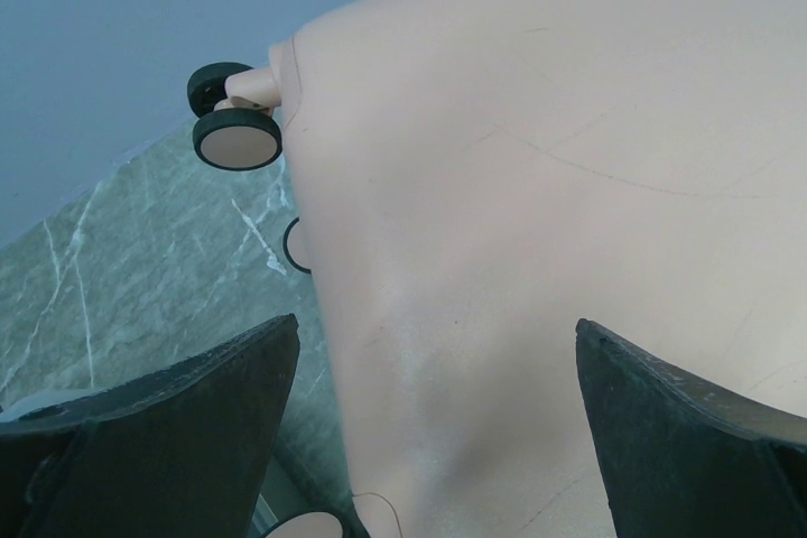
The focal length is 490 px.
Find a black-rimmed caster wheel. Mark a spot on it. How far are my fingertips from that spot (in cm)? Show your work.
Where the fingertips would meet: at (433, 329), depth: about 14.9 cm
Black-rimmed caster wheel: at (291, 251), depth: about 42.2 cm
Forward = object depth - fingertip depth = 42.2 - 14.9 = 27.3 cm
Right of the fingertips: about -13.5 cm
Down from the fingertips: about -3.5 cm
Total distance = sqrt(forward^2 + right^2 + down^2) = sqrt(27.3^2 + (-13.5)^2 + (-3.5)^2) = 30.7 cm
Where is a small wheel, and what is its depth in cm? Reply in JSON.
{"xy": [239, 140], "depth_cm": 30.7}
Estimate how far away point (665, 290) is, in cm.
21.6
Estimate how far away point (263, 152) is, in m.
0.325
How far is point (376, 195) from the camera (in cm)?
24.4
